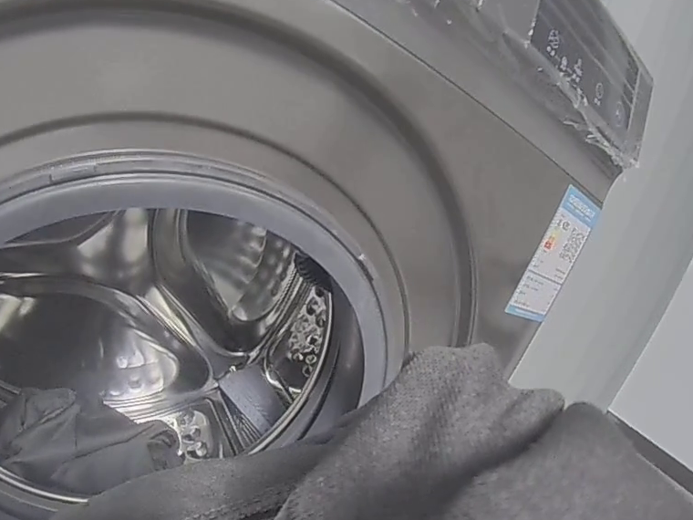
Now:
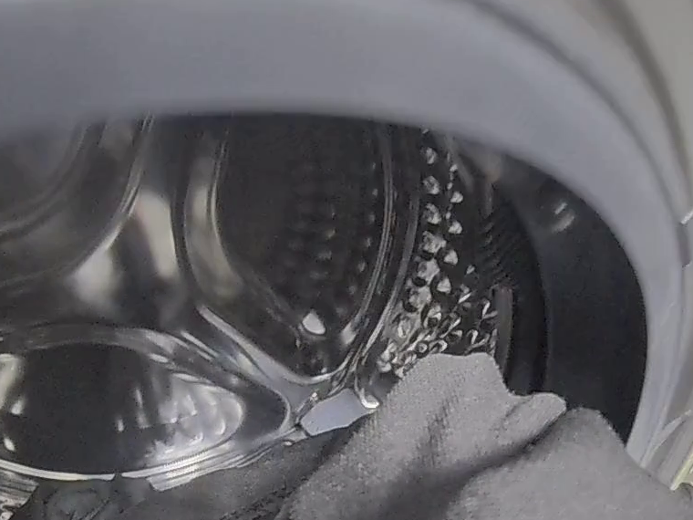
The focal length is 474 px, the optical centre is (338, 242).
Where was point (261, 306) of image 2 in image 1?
[205, 292]
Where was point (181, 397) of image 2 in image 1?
[133, 349]
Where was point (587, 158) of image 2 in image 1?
[287, 228]
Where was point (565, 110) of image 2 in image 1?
[274, 213]
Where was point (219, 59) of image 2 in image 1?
[168, 199]
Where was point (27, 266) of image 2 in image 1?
[46, 235]
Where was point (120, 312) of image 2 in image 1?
[102, 276]
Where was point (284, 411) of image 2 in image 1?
[207, 375]
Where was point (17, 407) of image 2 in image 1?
[10, 333]
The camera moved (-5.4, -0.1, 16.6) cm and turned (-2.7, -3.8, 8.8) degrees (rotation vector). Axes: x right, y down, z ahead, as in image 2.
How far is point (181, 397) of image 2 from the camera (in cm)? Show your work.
Match in image 1: (133, 349)
Lens distortion: too large to triangulate
Depth ≈ 42.4 cm
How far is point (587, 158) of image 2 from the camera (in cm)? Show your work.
Match in image 1: (287, 228)
Lens distortion: too large to triangulate
Depth ≈ 7.3 cm
